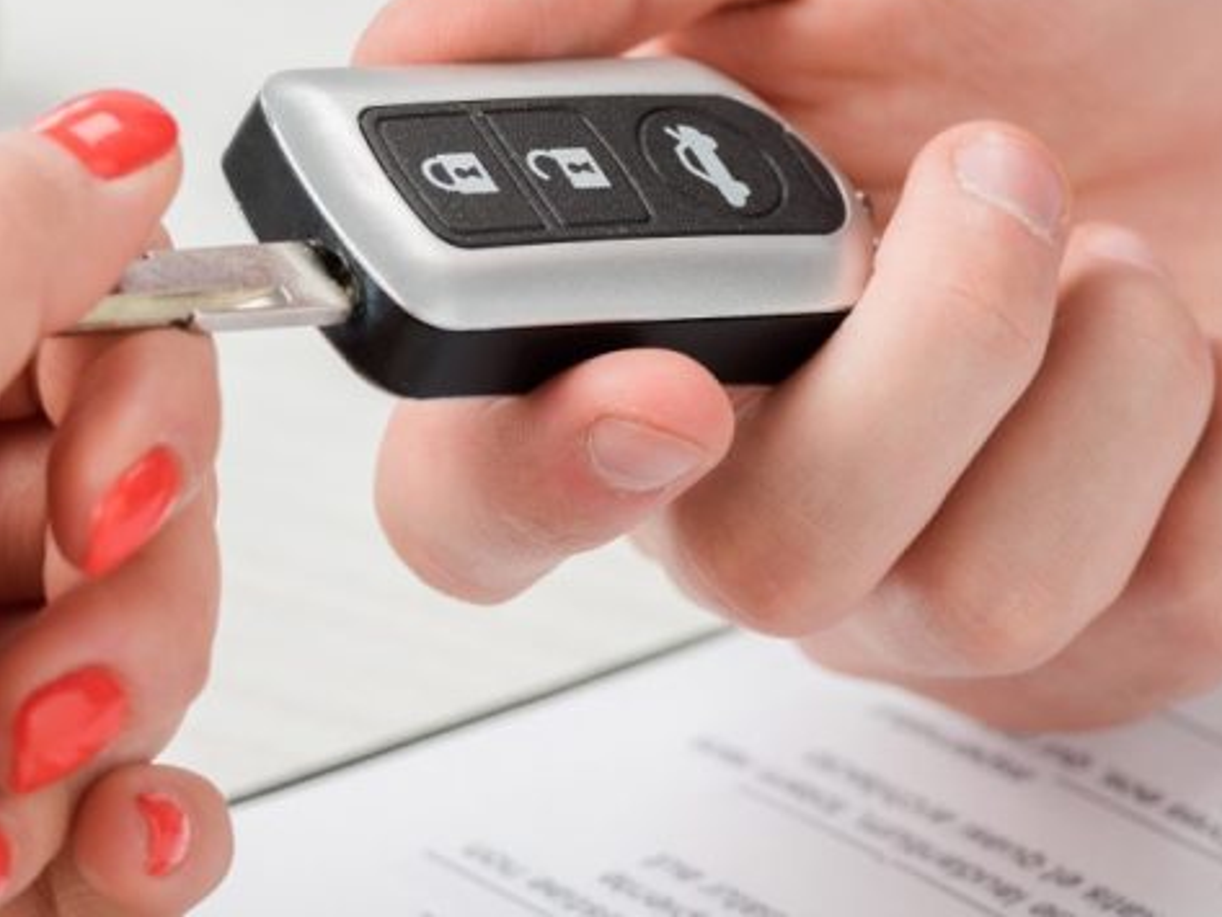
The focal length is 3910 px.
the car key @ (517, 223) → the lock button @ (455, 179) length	0.3 inches
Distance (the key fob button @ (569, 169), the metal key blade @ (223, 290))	1.8 inches
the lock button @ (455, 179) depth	15.2 inches
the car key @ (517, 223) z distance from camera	15.1 inches
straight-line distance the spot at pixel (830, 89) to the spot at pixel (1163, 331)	3.0 inches
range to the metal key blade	14.5 inches
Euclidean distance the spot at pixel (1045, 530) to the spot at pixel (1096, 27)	3.9 inches
